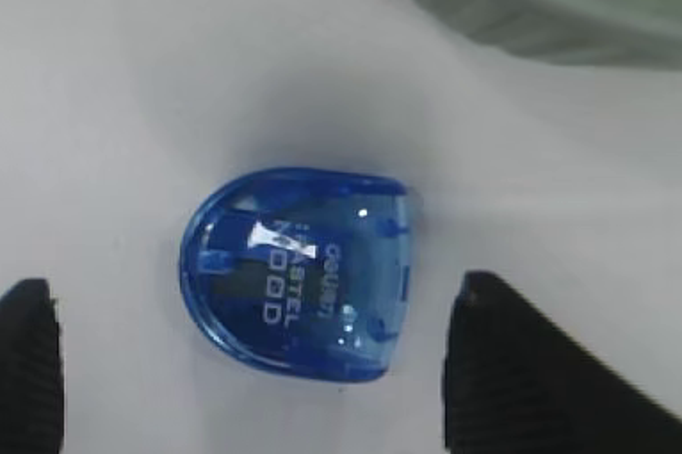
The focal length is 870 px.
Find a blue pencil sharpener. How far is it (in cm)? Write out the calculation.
Position in the image: (294, 267)
Edge pixels: (179, 259), (408, 284)
Size in the image = sqrt((408 - 179)**2 + (284 - 259)**2) = 230 px
Real size ~ 4.1 cm
Depth = focal length * real size / size in the image = 870 * 4.1 / 230 = 15.5 cm
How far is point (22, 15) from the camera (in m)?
0.176
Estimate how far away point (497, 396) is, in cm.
9.6
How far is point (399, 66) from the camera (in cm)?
16.9
